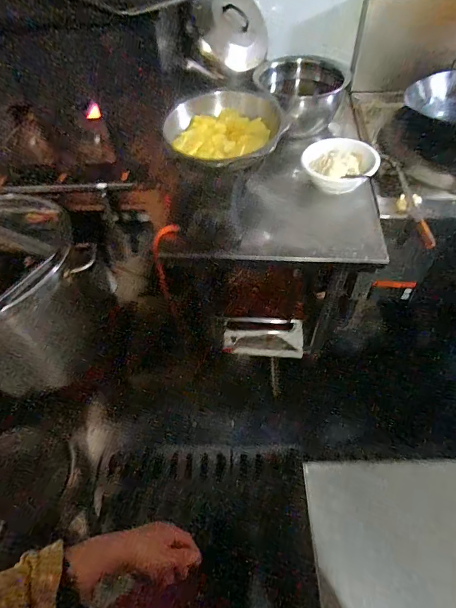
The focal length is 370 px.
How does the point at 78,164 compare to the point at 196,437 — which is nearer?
the point at 78,164

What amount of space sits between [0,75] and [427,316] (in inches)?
58.44

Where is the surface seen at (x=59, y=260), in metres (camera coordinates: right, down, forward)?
(-0.469, -0.120, 1.022)

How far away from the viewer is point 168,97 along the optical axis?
1.05m

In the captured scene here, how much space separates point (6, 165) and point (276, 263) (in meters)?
0.96

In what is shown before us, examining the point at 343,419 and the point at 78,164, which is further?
the point at 343,419

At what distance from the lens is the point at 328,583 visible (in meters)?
0.53

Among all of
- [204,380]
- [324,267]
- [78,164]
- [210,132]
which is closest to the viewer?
[210,132]

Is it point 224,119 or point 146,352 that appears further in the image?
point 146,352

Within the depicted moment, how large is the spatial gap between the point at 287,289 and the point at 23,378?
1023 mm

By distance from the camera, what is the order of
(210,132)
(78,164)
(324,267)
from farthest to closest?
(324,267) → (78,164) → (210,132)

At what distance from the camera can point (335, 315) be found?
4.592ft

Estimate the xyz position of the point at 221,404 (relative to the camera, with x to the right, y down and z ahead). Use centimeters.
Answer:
(-2.7, 41.4, 152.1)

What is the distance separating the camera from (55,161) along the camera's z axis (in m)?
1.20

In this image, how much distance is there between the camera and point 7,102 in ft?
3.44

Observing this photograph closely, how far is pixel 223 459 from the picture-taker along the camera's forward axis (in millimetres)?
1386

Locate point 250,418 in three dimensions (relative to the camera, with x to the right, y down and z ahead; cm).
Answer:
(9.2, 46.6, 150.4)

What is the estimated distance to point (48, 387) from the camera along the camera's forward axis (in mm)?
1353

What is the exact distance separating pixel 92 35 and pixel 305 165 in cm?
70.7

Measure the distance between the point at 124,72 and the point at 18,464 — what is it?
1302 millimetres

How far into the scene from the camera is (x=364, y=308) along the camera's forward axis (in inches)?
53.15

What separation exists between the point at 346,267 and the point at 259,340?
0.44 m

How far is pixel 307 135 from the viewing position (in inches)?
49.90
